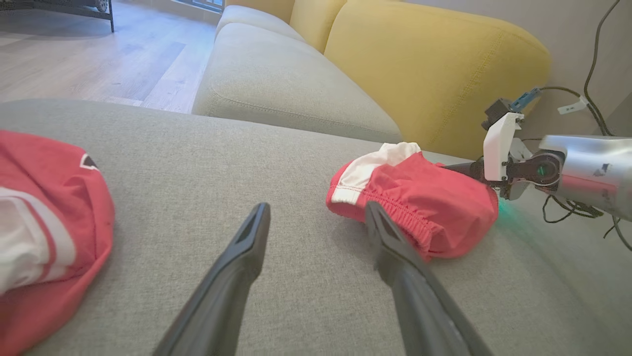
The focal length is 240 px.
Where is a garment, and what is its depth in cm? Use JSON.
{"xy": [440, 204], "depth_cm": 20.7}
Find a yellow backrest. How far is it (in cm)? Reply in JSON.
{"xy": [435, 60], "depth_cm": 68.8}
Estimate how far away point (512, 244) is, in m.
0.31
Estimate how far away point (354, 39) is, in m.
1.15
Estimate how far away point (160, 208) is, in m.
0.19
